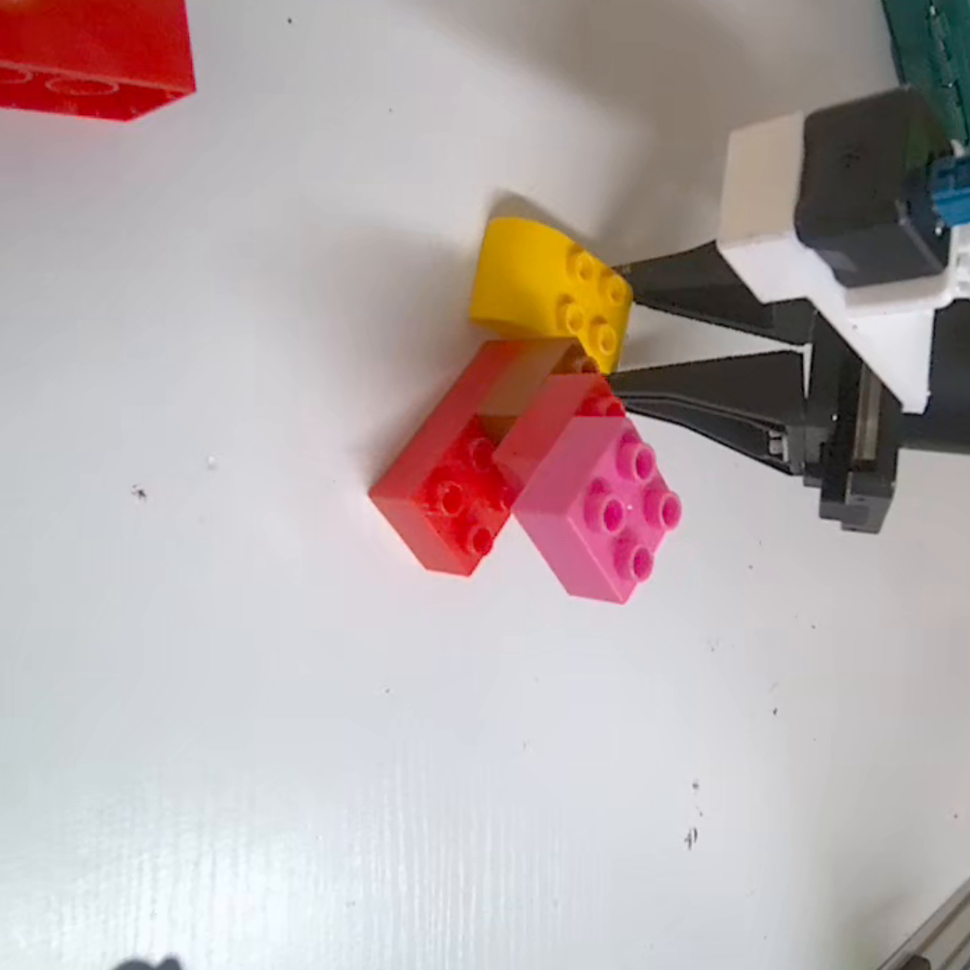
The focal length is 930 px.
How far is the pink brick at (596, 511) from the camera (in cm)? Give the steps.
True size: about 3.9 cm
Edge pixels: (540, 549), (658, 471)
Apparent size = sqrt((658 - 540)^2 + (549 - 471)^2) = 141 px
Distance from the camera = focal length * true size / apparent size = 930 * 3.9 / 141 = 25.7 cm
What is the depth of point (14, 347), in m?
0.193
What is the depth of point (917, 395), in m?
0.280
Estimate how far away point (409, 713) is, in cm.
27.7
